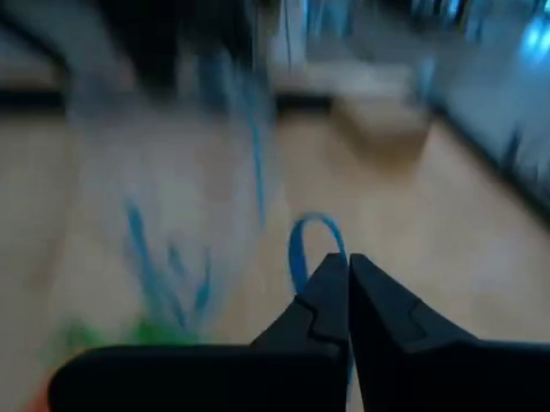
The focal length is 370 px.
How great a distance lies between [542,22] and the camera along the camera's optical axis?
4.182m

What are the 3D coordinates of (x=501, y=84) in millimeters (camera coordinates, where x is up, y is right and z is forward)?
(1049, 1943, 3019)

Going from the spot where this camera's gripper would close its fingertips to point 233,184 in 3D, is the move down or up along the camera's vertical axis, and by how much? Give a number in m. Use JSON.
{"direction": "up", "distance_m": 0.044}

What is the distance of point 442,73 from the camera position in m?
3.065

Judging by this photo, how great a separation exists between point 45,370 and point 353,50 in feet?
11.269

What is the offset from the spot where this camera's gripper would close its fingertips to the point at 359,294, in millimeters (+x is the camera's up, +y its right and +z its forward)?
(0, -2, -27)

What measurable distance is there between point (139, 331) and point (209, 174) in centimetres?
21.3

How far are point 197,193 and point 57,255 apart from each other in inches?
5.72

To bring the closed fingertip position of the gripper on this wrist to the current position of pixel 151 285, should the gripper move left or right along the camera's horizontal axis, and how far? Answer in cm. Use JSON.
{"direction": "left", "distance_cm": 12.4}

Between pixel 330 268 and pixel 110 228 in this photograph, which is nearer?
pixel 330 268

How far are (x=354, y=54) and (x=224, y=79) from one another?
9.882 ft

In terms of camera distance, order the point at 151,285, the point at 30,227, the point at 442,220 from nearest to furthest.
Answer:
1. the point at 151,285
2. the point at 30,227
3. the point at 442,220

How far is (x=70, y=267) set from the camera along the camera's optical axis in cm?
33.5

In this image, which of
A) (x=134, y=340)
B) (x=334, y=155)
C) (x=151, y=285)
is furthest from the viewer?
(x=334, y=155)

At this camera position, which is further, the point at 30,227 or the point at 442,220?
the point at 442,220

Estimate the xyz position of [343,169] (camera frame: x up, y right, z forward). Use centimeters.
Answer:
(4.7, 9.0, 48.3)

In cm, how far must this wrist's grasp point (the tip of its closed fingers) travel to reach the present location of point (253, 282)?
23.6

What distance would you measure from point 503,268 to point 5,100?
0.651m

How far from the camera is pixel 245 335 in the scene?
11.58 inches

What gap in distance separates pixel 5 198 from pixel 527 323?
0.520 meters

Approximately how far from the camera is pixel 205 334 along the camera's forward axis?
0.962 feet

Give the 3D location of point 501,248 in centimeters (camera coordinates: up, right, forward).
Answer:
(-4.7, 24.9, 38.6)

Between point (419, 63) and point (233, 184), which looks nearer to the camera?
point (233, 184)

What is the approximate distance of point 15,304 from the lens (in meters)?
0.304

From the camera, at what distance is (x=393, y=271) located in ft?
1.161

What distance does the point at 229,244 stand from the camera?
370 millimetres

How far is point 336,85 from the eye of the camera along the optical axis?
67.1 cm
